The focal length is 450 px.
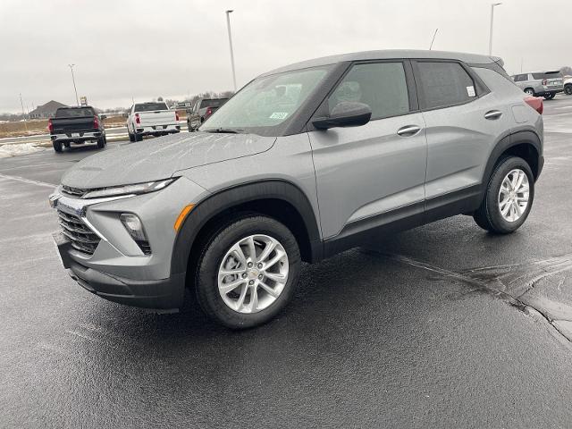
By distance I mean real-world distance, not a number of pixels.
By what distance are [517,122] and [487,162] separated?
0.61m

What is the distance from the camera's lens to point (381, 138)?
11.6 feet

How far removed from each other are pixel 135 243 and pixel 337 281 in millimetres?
1865

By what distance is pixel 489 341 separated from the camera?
284 cm

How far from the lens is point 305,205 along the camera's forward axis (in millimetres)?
3172

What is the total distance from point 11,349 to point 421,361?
2744 millimetres

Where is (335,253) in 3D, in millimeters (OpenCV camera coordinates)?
(385, 302, 3480)

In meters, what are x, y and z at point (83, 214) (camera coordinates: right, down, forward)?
(-1.26, 0.00, 2.79)

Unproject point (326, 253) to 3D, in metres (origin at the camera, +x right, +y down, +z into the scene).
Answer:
(0.31, 0.29, 3.40)

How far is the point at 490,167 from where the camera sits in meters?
4.35

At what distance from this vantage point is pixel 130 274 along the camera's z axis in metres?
2.71

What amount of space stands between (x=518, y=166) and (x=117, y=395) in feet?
14.0

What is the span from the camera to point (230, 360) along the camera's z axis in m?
2.80

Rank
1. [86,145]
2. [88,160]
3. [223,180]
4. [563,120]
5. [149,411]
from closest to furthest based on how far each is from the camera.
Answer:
1. [149,411]
2. [223,180]
3. [88,160]
4. [563,120]
5. [86,145]

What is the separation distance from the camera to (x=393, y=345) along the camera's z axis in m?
2.87

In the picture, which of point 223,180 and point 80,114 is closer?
point 223,180

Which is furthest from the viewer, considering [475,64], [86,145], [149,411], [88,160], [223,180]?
[86,145]

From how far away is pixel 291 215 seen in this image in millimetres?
3273

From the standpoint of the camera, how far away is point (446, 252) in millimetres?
4438

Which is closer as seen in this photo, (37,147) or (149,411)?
(149,411)

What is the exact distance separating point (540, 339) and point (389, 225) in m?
1.34

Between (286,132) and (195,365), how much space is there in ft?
5.47

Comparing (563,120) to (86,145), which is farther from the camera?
(86,145)
